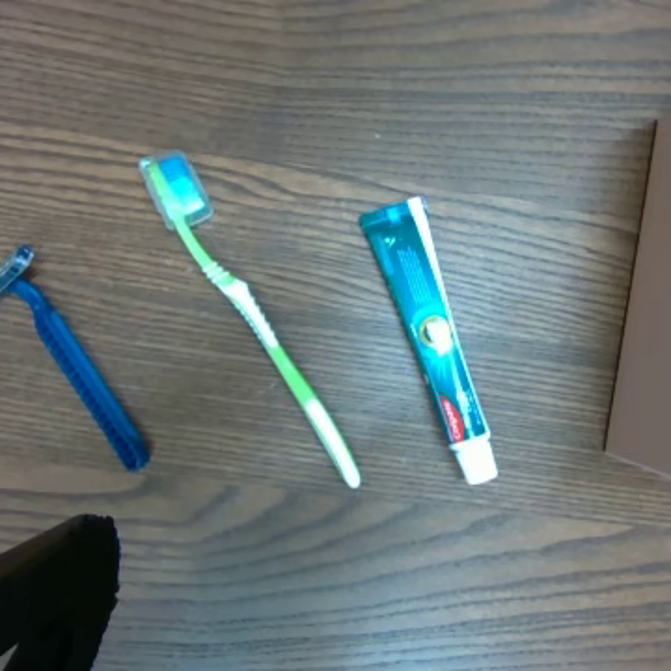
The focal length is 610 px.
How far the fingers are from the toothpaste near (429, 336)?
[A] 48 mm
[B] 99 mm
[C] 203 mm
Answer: C
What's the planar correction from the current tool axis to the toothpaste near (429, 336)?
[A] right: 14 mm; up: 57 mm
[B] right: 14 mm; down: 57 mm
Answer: B
